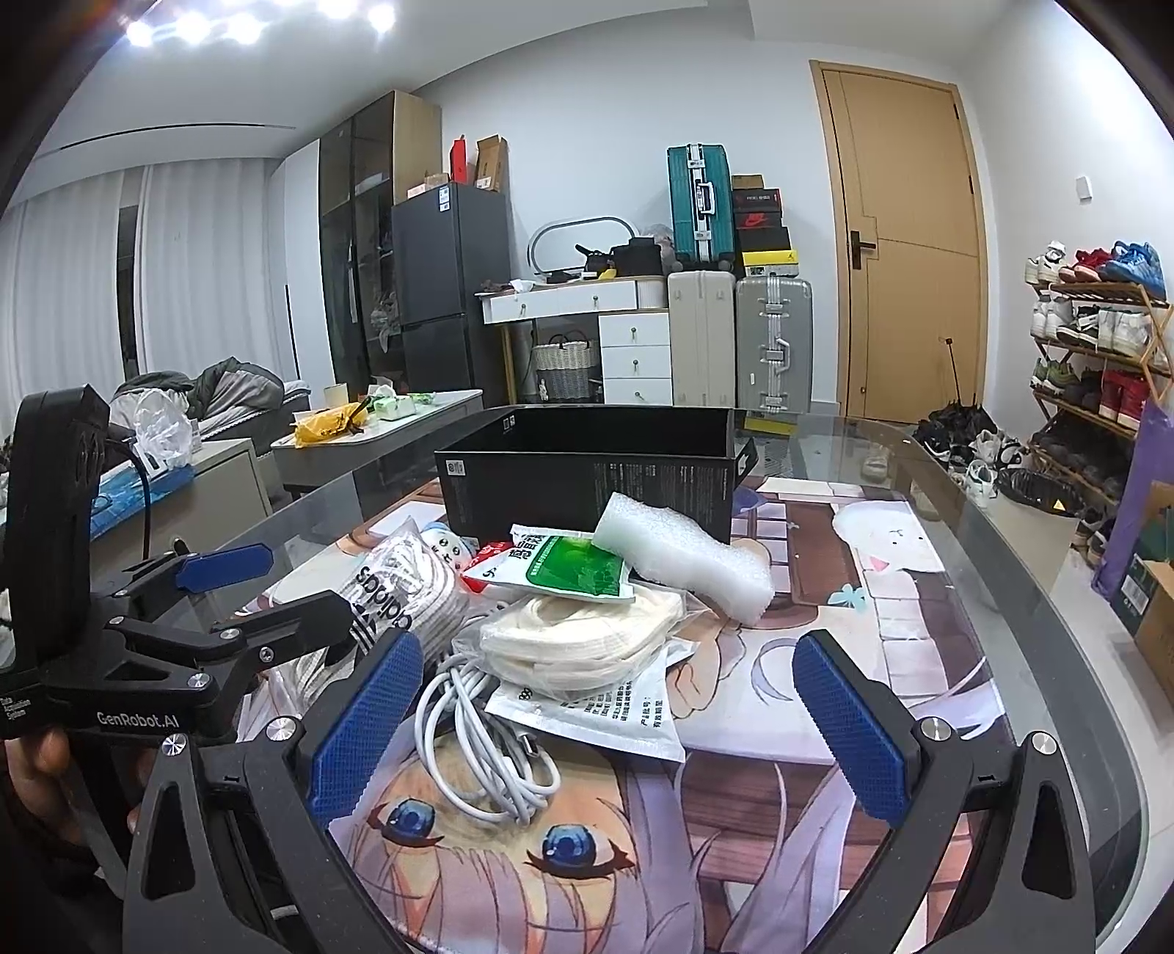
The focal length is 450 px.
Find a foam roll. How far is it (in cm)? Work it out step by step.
Position in the image: (666, 548)
Endpoints: (601, 515), (771, 600)
Apparent size = sqrt((771 - 601)^2 + (600 - 515)^2) = 190 px
True size: about 9.1 cm
Depth = focal length * true size / apparent size = 450 * 9.1 / 190 = 21.6 cm
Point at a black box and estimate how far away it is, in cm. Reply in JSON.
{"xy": [536, 465], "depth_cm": 24.4}
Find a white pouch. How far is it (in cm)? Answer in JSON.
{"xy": [629, 717], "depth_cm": 14.0}
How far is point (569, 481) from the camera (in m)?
0.24
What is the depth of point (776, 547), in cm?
27.8
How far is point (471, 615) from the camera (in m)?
0.17
